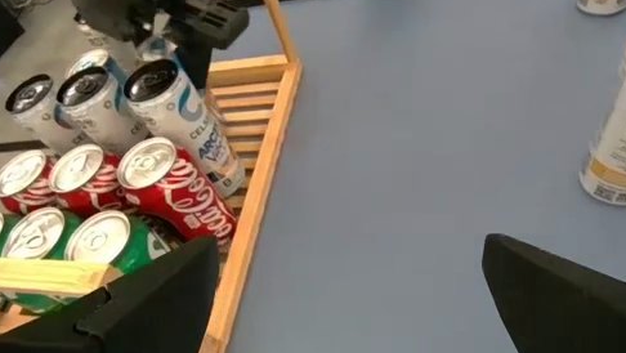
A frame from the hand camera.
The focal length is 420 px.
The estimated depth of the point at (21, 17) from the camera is 3127mm.
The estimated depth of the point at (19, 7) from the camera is 3222mm.
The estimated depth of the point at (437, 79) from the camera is 499mm.
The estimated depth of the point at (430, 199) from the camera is 400mm.
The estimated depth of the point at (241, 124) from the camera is 525mm.
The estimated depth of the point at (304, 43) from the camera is 613mm.
